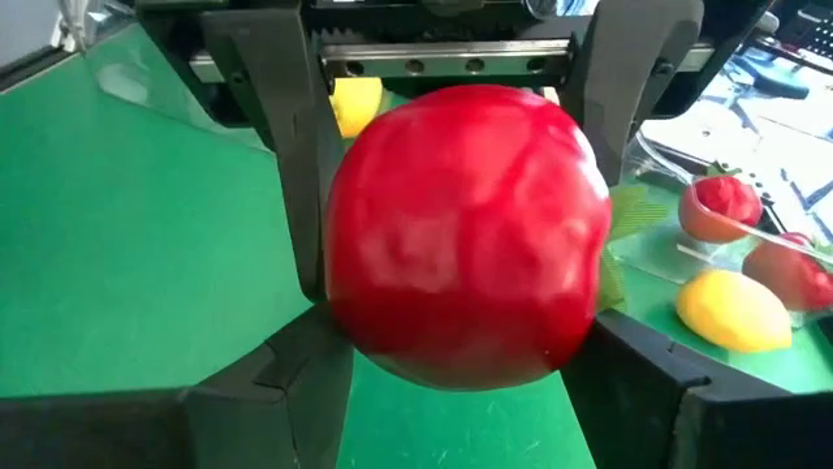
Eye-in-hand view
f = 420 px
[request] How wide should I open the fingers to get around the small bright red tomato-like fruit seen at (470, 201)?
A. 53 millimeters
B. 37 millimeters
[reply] A.
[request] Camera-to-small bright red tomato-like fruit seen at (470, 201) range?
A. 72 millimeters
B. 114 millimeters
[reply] A.
